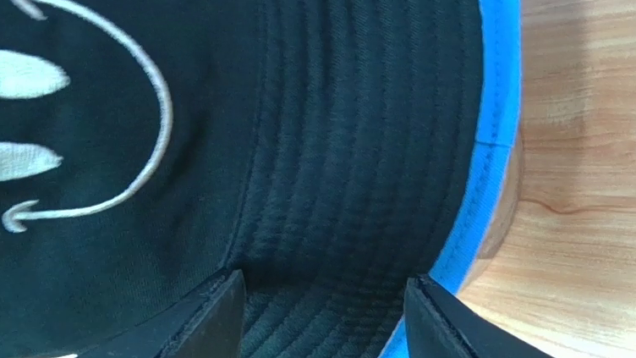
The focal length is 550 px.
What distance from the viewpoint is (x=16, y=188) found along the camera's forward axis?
14.6 centimetres

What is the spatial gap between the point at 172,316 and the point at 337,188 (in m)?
0.055

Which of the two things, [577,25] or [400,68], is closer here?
[400,68]

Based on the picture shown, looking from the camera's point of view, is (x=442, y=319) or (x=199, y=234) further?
(x=199, y=234)

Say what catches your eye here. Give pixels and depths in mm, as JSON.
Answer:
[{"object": "blue hat", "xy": [501, 43], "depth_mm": 134}]

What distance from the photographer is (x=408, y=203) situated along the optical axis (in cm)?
14.2

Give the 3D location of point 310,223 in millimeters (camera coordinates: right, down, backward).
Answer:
(-2, 12, -145)

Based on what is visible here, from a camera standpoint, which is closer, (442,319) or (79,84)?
(442,319)

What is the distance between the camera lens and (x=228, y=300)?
5.11 inches

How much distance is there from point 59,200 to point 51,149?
1.4 centimetres

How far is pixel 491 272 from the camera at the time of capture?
0.854 feet

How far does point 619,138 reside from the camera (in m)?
0.229

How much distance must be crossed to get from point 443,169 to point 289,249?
0.046m

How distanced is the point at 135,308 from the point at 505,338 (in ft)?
0.341

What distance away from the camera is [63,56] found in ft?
0.467

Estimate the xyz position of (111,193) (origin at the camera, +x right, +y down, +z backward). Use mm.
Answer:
(-56, 4, -149)

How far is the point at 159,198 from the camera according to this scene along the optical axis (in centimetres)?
15.1

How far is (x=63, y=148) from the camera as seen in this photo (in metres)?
0.146
